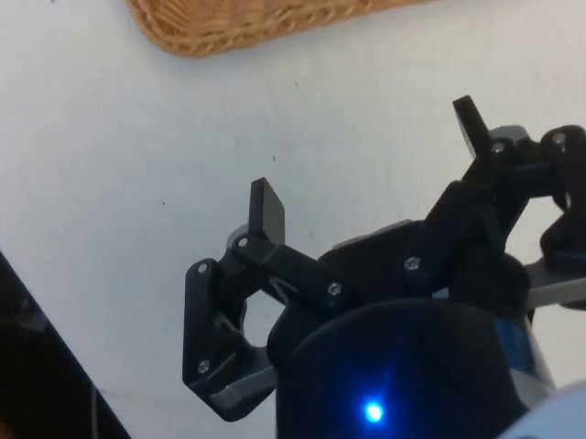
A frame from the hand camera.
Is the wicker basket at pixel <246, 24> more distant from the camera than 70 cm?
nope
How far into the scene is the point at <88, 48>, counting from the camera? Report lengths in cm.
approximately 42.9 cm
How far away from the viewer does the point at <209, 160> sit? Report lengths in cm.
approximately 48.0 cm
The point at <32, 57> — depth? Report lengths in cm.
approximately 43.5 cm
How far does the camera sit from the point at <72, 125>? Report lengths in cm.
approximately 46.8 cm
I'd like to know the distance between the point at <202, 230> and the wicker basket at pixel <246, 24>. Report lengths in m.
approximately 0.216 m
